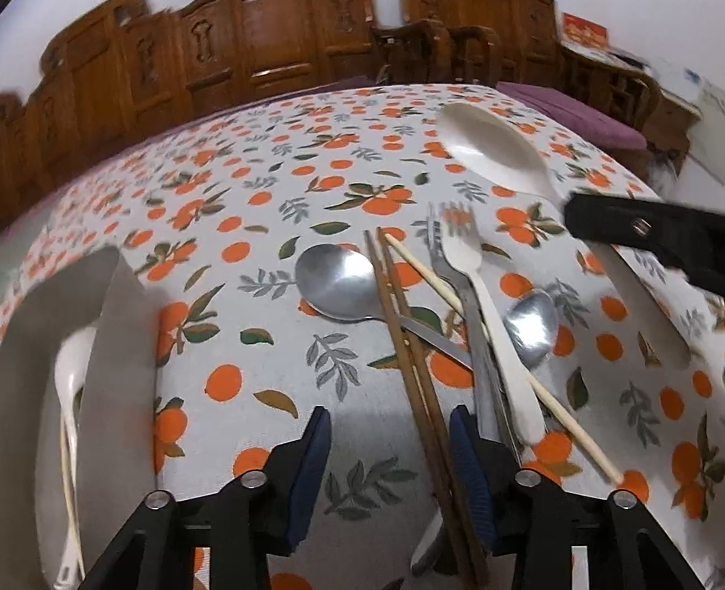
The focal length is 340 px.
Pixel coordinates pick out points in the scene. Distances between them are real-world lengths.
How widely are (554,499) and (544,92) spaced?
4.390ft

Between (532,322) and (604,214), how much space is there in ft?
0.237

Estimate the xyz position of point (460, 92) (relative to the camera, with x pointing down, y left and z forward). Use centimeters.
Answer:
(-36.6, -16.3, 50.4)

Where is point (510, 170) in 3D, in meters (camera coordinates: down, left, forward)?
(-0.059, -0.066, 0.137)

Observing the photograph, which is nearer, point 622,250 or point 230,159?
point 622,250

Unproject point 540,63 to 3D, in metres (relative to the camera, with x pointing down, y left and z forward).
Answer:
(-1.010, -0.712, 1.027)

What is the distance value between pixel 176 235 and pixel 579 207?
281 millimetres

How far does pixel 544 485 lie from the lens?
0.063 meters

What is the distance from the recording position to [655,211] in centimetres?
7.3

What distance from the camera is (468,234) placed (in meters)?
0.217

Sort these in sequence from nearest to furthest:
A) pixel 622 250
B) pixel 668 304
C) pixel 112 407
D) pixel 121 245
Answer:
1. pixel 112 407
2. pixel 668 304
3. pixel 622 250
4. pixel 121 245

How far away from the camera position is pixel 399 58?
765 mm

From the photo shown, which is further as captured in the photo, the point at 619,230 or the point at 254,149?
the point at 254,149

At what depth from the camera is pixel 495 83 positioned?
0.620 metres

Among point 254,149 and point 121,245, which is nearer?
point 121,245

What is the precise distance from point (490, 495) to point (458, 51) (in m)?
0.946

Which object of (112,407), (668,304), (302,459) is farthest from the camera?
(668,304)

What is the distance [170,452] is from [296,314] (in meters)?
0.100

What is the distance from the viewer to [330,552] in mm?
101

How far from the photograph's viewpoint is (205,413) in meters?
0.145

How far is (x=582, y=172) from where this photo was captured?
29.2 cm

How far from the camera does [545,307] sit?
0.154 meters

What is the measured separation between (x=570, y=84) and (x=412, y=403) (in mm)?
1522
